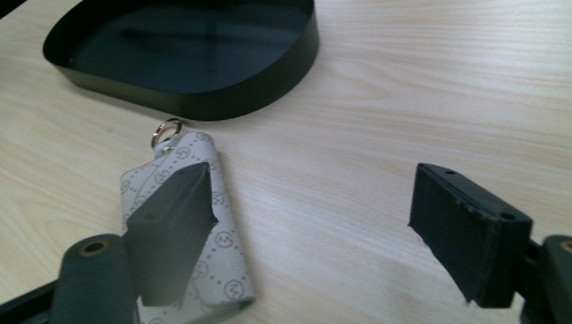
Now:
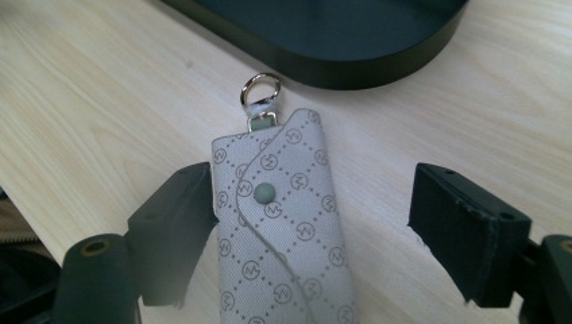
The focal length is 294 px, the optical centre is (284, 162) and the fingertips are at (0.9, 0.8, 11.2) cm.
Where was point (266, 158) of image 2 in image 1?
[159, 174]
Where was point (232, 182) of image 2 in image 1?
[133, 203]
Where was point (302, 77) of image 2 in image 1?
[201, 113]
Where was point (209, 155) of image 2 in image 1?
[119, 191]
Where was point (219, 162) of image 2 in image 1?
[124, 192]
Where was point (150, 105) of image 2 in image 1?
[74, 170]
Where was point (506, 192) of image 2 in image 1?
[374, 158]
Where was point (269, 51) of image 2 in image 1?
[175, 103]
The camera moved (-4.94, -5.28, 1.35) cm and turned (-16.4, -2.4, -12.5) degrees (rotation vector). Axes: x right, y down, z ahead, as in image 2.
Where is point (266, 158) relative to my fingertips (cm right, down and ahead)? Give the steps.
Same point in image 1: (159, 174)
Lens distortion: small
With the camera's turn undone = (159, 174) rotated by (16.4, 2.4, 12.5) degrees = (178, 62)
Disparity in y = 62 − 158 = -96 px
Pixels from centre = 62 − 162 = -100 px
Depth = (focal length × move down − pixels from centre × move ahead) / disparity = (294 × (-5.28) − (-100) × 1.35) / (-96) = (-1552.32 − (-135)) / (-96) = -1417.32 / (-96) = 14.8 cm
Right of the camera = (x − centre x) × depth / focal length = (266 − 284) × 14.8 / 294 = -0.9 cm
Down from the camera = (y − centre y) × depth / focal length = (158 − 162) × 14.8 / 294 = -0.2 cm
From the fingertips = (right, down, depth) − fingertips = (-0.9, -0.2, 14.8) − (0.9, 0.8, 11.2) = (-1.8, -1.0, 3.6) cm
Between the fingers? no
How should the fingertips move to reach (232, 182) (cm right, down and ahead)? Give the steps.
Same point in image 1: (133, 203)
Lens distortion: small
With the camera's turn undone = (133, 203) rotated by (16.4, 2.4, 12.5) degrees = (150, 87)
Disparity in y = 87 − 182 = -95 px
Pixels from centre = 87 − 162 = -75 px
Depth = (focal length × move down − pixels from centre × move ahead) / disparity = (294 × (-5.28) − (-75) × 1.35) / (-95) = (-1552.32 − (-101.25)) / (-95) = -1451.07 / (-95) = 15.3 cm
Right of the camera = (x − centre x) × depth / focal length = (232 − 284) × 15.3 / 294 = -2.7 cm
Down from the camera = (y − centre y) × depth / focal length = (182 − 162) × 15.3 / 294 = 1.0 cm
From the fingertips = (right, down, depth) − fingertips = (-2.7, 1.0, 15.3) − (0.9, 0.8, 11.2) = (-3.6, 0.2, 4.1) cm
Between the fingers? no
